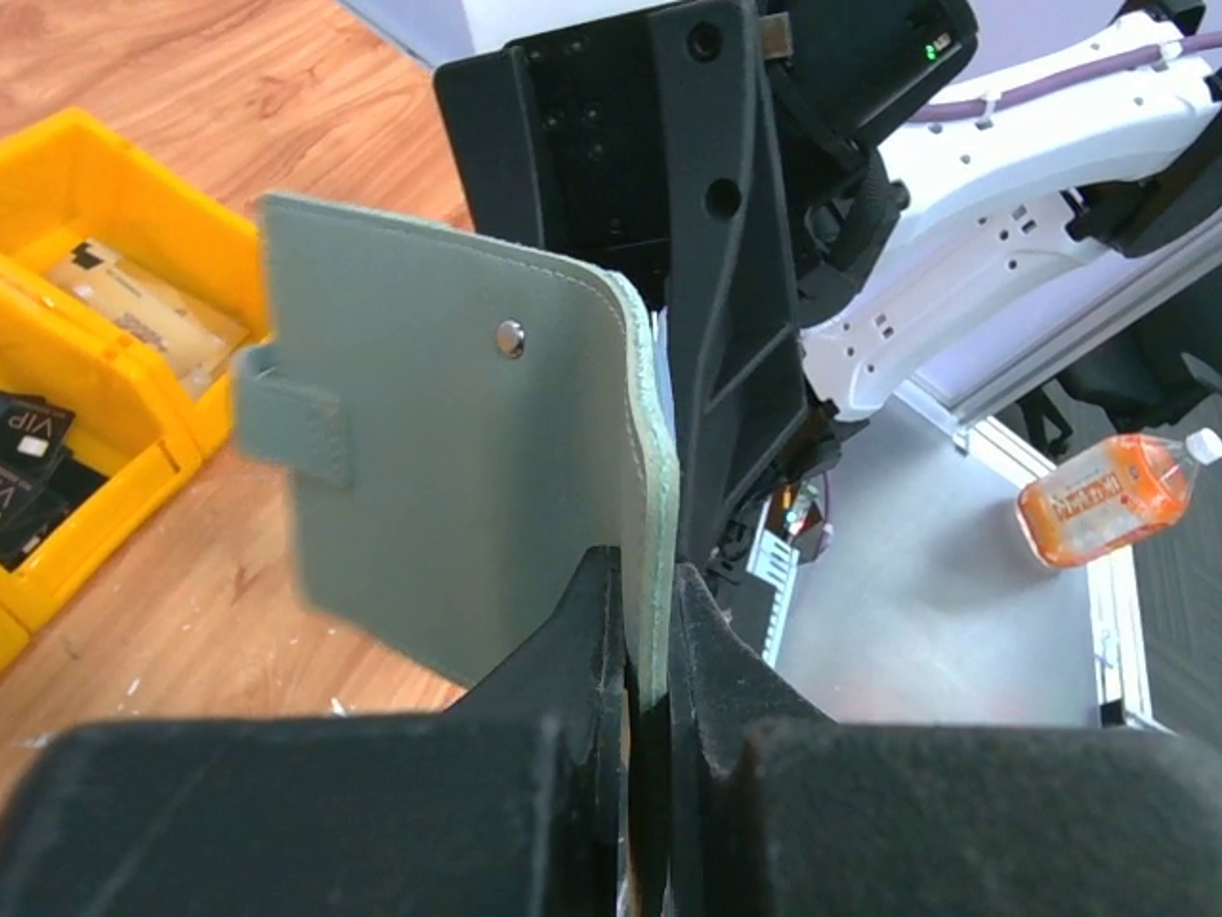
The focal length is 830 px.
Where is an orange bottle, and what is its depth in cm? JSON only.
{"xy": [1116, 491], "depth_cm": 81.4}
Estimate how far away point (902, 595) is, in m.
0.75
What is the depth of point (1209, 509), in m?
3.29
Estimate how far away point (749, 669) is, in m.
0.09
